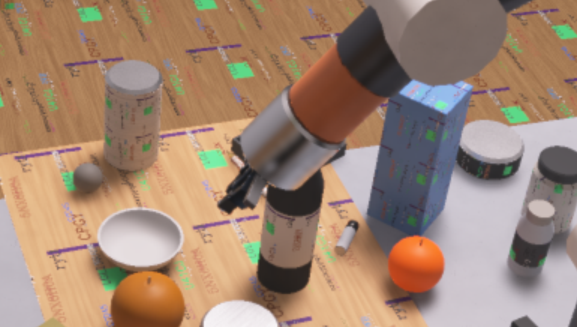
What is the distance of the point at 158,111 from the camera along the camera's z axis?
1.58 m

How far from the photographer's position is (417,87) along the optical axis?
1495 mm

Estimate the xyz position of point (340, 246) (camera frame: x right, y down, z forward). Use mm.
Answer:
(60, 95, 1536)

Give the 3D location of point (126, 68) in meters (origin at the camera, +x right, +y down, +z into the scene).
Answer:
(-0.188, -0.111, 1.572)

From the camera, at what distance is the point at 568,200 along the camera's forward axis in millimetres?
1573

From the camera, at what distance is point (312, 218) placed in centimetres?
142.6

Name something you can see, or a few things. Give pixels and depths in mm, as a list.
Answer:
- ball (87, 177): 1557 mm
- jar (558, 183): 1562 mm
- bottle (289, 236): 1432 mm

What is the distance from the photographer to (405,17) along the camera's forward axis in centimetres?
93.0

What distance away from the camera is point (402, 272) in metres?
1.48

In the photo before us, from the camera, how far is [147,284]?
137.7cm

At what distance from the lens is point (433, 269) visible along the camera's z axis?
147.7 cm
